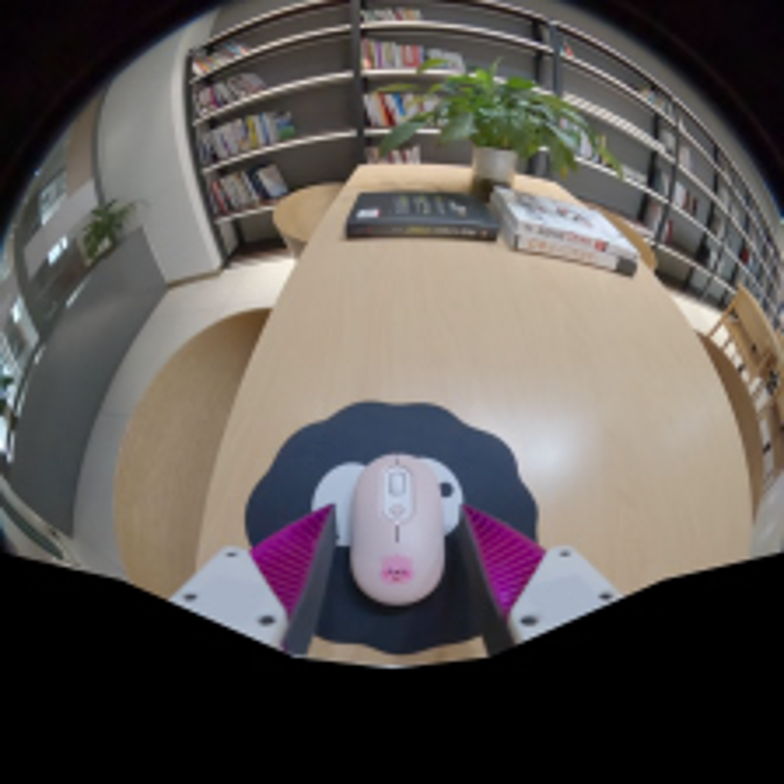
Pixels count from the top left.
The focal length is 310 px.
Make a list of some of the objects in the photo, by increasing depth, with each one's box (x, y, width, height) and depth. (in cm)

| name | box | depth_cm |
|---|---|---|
| dark mouse pad | [245, 402, 294, 252] | 22.4 |
| white book | [490, 186, 147, 76] | 40.7 |
| white book | [500, 214, 137, 62] | 41.3 |
| black book | [346, 192, 154, 50] | 44.2 |
| wooden chair | [273, 182, 70, 77] | 72.5 |
| white book | [256, 164, 31, 36] | 152.1 |

